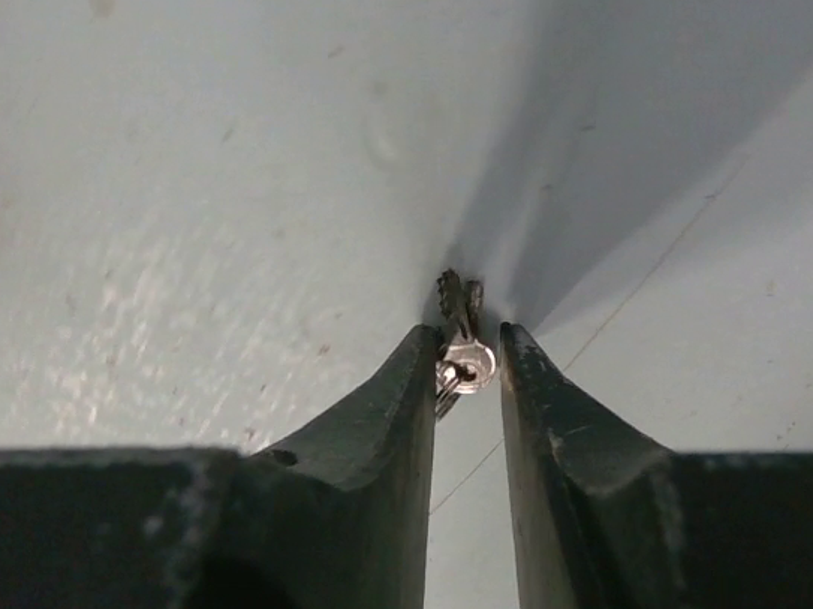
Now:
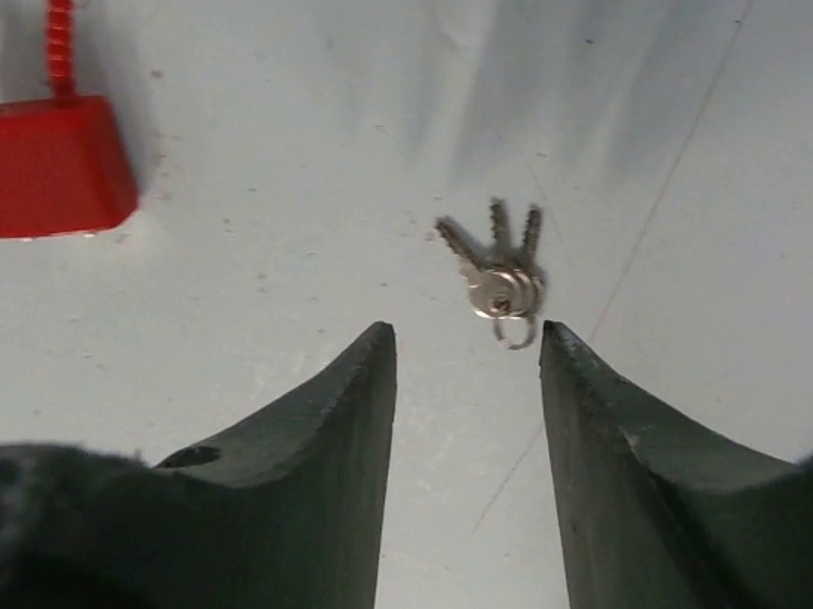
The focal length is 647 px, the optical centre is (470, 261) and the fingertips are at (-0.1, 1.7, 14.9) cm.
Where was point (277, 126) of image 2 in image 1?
[148, 210]
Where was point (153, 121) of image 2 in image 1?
out of view
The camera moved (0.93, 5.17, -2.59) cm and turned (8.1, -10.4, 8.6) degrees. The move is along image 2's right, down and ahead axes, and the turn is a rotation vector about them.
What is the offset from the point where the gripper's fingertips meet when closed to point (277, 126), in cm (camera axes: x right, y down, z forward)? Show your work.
Same point in image 1: (148, 210)
Lens distortion: small
With the camera's turn undone = (148, 210) rotated by (-8.1, 10.4, -8.6) degrees = (286, 339)
Parallax in y = 339 - 126 = 213 px
Pixels from centre = 339 - 261 = 78 px
Depth = (focal length · move down - pixels from centre · move ahead) / parallax = (647 · 5.17 - 78 · (-2.59)) / 213 = (3344.99 - (-202.02)) / 213 = 3547.01 / 213 = 16.7 cm
Right of the camera = (x - centre x) · depth / focal length = (277 - 470) · 16.7 / 647 = -5.0 cm
Down from the camera = (y - centre y) · depth / focal length = (126 - 261) · 16.7 / 647 = -3.5 cm
Offset = (right, down, depth) - fingertips = (-5.0, -3.5, 16.7) - (-0.1, 1.7, 14.9) = (-4.9, -5.2, 1.8) cm
Between the fingers? no
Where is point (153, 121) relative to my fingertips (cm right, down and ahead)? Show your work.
Same point in image 1: out of view, so can't triangulate
Estimated depth ≈ 16.5 cm
Right of the camera = (x - centre x) · depth / focal length = (153 - 470) · 16.5 / 647 = -8.1 cm
Down from the camera = (y - centre y) · depth / focal length = (121 - 261) · 16.5 / 647 = -3.6 cm
Offset = (right, down, depth) - fingertips = (-8.1, -3.6, 16.5) - (-0.1, 1.7, 14.9) = (-8.0, -5.3, 1.6) cm
Between the fingers? no
